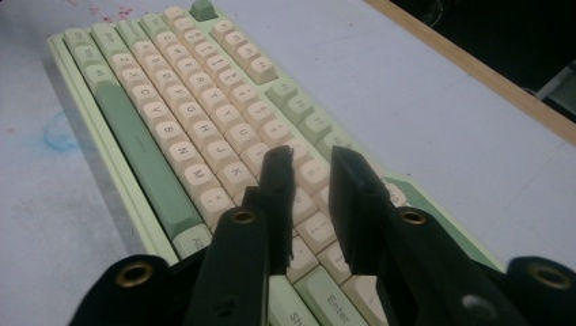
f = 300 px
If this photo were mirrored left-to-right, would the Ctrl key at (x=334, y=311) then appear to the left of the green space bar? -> yes
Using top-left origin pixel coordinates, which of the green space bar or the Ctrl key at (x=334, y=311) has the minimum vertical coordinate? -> the green space bar
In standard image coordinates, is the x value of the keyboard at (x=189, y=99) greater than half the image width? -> no
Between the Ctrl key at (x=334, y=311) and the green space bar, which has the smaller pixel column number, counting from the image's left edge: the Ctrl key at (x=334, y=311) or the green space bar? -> the green space bar
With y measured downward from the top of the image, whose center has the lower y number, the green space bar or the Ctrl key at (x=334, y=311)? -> the green space bar
